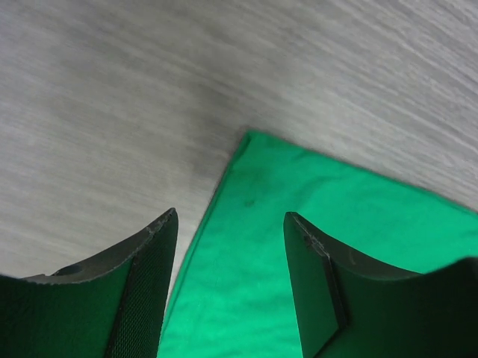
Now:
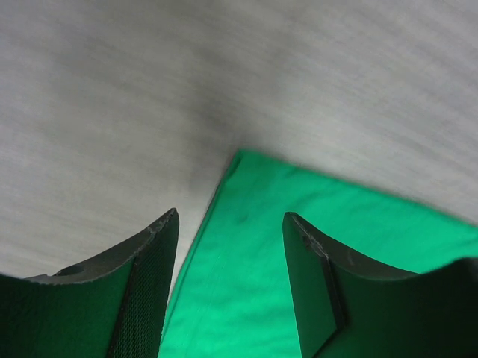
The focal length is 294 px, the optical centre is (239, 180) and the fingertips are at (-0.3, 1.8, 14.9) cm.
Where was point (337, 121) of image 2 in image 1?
[345, 106]
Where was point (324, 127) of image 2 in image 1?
[332, 110]
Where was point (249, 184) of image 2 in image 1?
[257, 167]
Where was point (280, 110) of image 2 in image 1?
[288, 93]
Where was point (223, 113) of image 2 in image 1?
[230, 95]
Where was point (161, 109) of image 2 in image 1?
[168, 89]
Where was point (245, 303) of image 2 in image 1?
[250, 288]
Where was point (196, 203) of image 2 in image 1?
[202, 185]
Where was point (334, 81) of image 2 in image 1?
[343, 65]
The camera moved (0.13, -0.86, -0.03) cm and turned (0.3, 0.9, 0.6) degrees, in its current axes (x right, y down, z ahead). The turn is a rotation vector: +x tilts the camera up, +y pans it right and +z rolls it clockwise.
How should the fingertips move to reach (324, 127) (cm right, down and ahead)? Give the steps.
Same point in image 1: (332, 110)
Lens distortion: small
Without the rotation = (332, 110) rotated by (-0.3, -0.9, -0.6) degrees = (326, 111)
Shift in y = 111 - 127 = -16 px
Pixels from centre = 111 - 180 = -69 px
Depth = (focal length * move down - pixels from centre * move ahead) / shift = (294 * (-0.86) - (-69) * (-0.03)) / (-16) = (-252.84 - 2.07) / (-16) = -254.91 / (-16) = 15.9 cm
Right of the camera = (x - centre x) * depth / focal length = (324 - 239) * 15.9 / 294 = 4.6 cm
Down from the camera = (y - centre y) * depth / focal length = (127 - 180) * 15.9 / 294 = -2.9 cm
From the fingertips = (right, down, depth) - fingertips = (4.6, -2.9, 15.9) - (-0.3, 1.8, 14.9) = (4.9, -4.7, 1.0) cm
Would closing now pinch that exact spot? no
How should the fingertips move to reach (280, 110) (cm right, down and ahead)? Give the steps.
Same point in image 1: (288, 93)
Lens distortion: small
Without the rotation = (288, 93) rotated by (-0.3, -0.9, -0.6) degrees = (282, 94)
Shift in y = 94 - 110 = -16 px
Pixels from centre = 94 - 180 = -86 px
Depth = (focal length * move down - pixels from centre * move ahead) / shift = (294 * (-0.86) - (-86) * (-0.03)) / (-16) = (-252.84 - 2.58) / (-16) = -255.42 / (-16) = 16.0 cm
Right of the camera = (x - centre x) * depth / focal length = (280 - 239) * 16.0 / 294 = 2.2 cm
Down from the camera = (y - centre y) * depth / focal length = (110 - 180) * 16.0 / 294 = -3.8 cm
From the fingertips = (right, down, depth) - fingertips = (2.2, -3.8, 16.0) - (-0.3, 1.8, 14.9) = (2.5, -5.6, 1.1) cm
Would closing now pinch that exact spot? no
